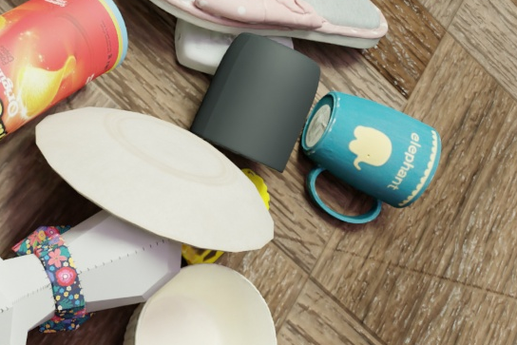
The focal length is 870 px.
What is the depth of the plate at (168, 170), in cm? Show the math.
Edge pixels: (37, 122), (273, 228)
True size ≈ 18.9 cm
Apparent size = √((273 - 37)² + (228 - 122)²) = 259 px
Depth = focal length × true size / apparent size = 870 × 18.9 / 259 = 63.5 cm
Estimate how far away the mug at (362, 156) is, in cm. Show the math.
Edge pixels: (300, 146), (441, 146)
True size ≈ 12.8 cm
Apparent size = 441 - 300 = 141 px
Depth = focal length × true size / apparent size = 870 × 12.8 / 141 = 79.0 cm
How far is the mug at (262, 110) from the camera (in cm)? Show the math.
Edge pixels: (283, 45), (234, 154)
True size ≈ 10.2 cm
Apparent size = √((283 - 234)² + (154 - 45)²) = 120 px
Depth = focal length × true size / apparent size = 870 × 10.2 / 120 = 74.0 cm
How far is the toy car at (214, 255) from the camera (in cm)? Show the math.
Edge pixels: (257, 174), (187, 264)
True size ≈ 9.5 cm
Apparent size = √((257 - 187)² + (264 - 174)²) = 114 px
Depth = focal length × true size / apparent size = 870 × 9.5 / 114 = 72.5 cm
